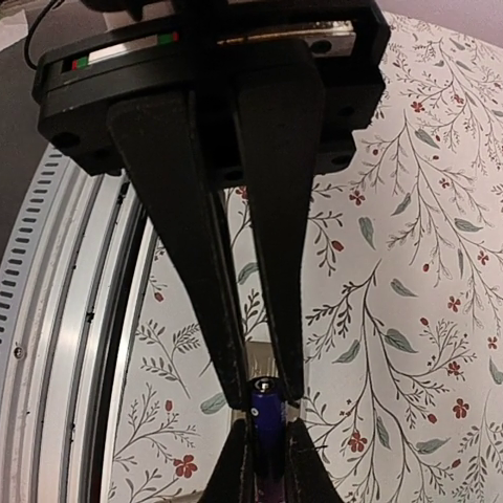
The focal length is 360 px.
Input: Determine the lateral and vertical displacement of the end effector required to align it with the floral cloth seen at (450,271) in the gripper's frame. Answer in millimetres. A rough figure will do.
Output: right by 170 millimetres; down by 59 millimetres
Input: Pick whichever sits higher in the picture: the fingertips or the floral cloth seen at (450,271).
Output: the floral cloth seen at (450,271)
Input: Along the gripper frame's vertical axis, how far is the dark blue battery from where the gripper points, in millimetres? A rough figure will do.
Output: up by 16 millimetres
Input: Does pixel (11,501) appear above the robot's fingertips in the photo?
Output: no
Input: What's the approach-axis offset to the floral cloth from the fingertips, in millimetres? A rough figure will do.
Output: 198 millimetres
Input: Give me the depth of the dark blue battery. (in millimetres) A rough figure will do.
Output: 83 millimetres
